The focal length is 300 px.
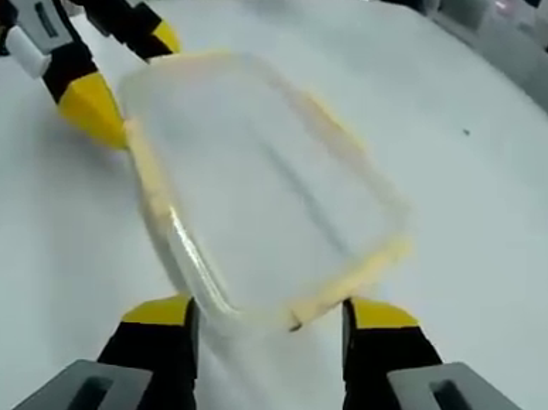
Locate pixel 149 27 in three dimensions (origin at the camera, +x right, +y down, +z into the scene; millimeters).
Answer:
(-87, -121, 168)

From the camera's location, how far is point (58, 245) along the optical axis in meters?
0.159

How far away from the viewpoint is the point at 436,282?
0.201 meters

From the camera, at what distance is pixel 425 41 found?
1.876 ft

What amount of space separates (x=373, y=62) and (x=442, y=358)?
1.315ft

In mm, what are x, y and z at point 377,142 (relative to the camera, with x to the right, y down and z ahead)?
(104, -61, 283)

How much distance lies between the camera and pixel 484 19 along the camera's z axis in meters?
1.292

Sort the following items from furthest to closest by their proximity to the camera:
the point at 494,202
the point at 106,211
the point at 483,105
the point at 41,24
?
the point at 483,105, the point at 494,202, the point at 106,211, the point at 41,24

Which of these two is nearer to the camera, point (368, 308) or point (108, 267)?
point (368, 308)

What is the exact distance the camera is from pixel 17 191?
0.169 m

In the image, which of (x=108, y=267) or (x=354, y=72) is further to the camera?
(x=354, y=72)

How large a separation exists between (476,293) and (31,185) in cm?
36.4

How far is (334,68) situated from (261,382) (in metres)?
0.362

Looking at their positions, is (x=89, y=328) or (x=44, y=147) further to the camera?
(x=44, y=147)

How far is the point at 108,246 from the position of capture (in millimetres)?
170

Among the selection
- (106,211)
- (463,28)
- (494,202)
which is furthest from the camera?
(463,28)

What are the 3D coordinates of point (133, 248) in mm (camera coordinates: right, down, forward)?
(-88, 29, 174)

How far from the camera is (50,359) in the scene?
11.9cm

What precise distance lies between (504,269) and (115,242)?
0.325 metres

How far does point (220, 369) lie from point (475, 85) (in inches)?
25.29

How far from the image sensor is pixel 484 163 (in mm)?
312

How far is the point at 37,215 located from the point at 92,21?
0.148 meters

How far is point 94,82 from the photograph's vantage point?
12.6 centimetres
